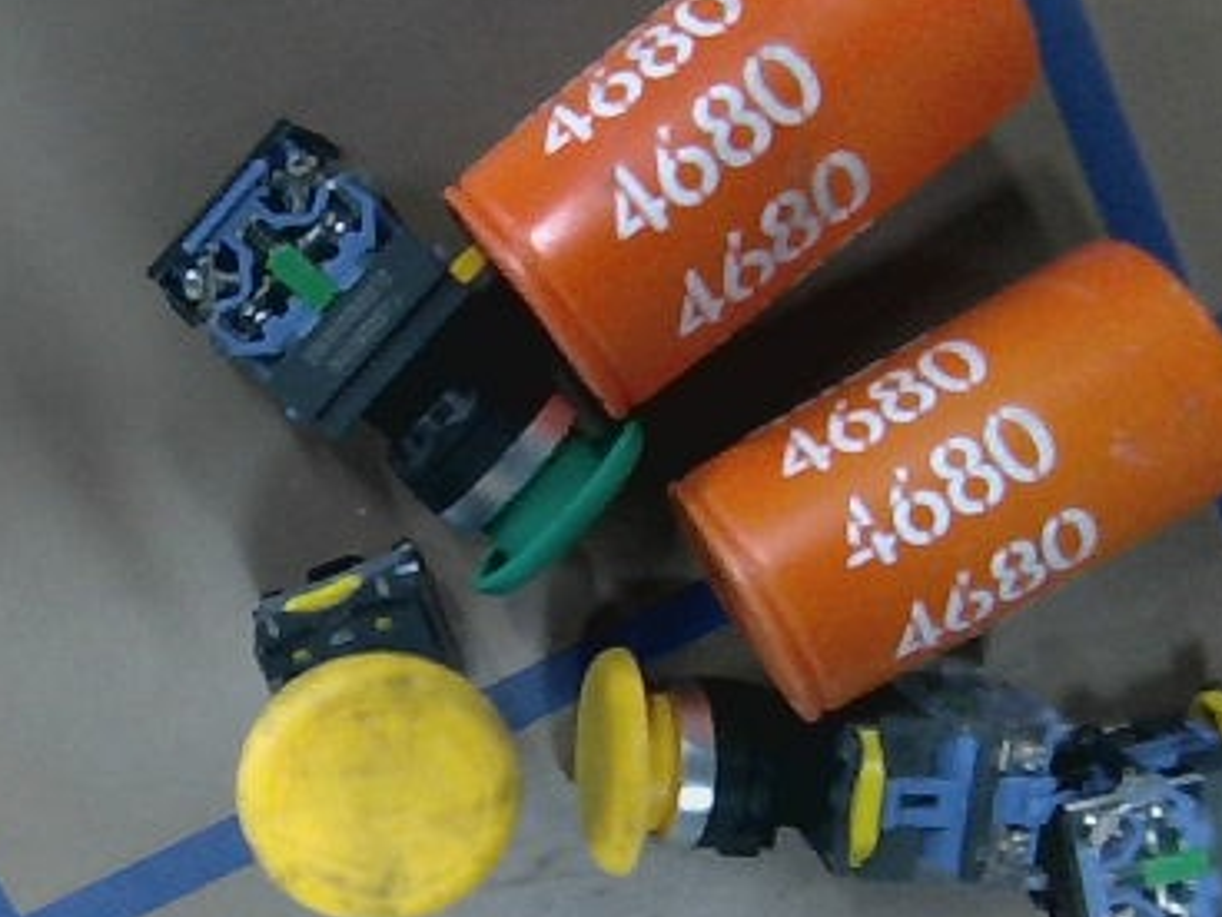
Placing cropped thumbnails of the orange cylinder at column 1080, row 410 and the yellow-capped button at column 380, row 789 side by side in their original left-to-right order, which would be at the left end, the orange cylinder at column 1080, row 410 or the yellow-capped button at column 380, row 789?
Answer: the yellow-capped button
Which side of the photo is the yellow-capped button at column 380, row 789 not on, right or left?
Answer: right
